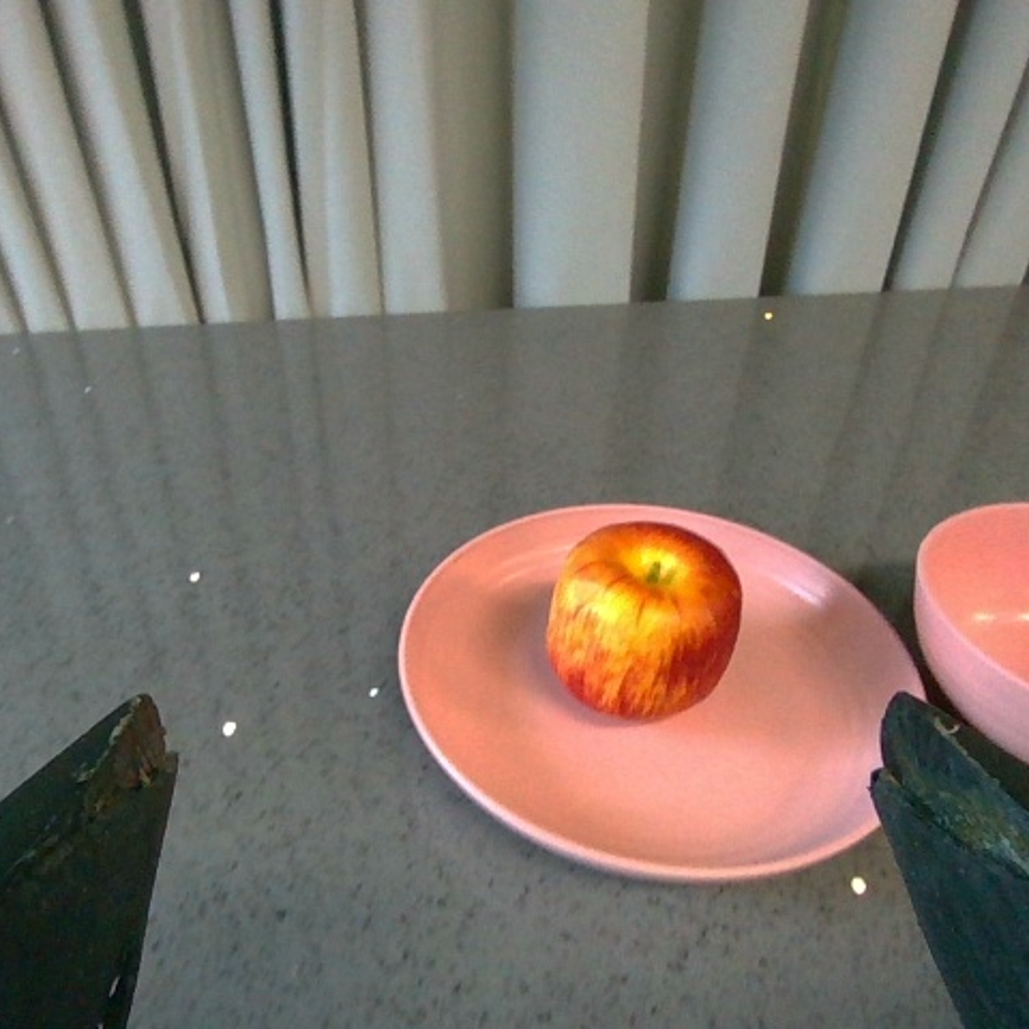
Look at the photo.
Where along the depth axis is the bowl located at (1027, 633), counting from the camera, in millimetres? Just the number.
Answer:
359
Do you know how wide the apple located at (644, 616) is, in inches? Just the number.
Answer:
2.6
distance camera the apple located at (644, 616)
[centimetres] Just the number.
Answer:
29.0
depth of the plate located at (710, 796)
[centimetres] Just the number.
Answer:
30.1
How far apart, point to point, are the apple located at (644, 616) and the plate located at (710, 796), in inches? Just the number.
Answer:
2.8
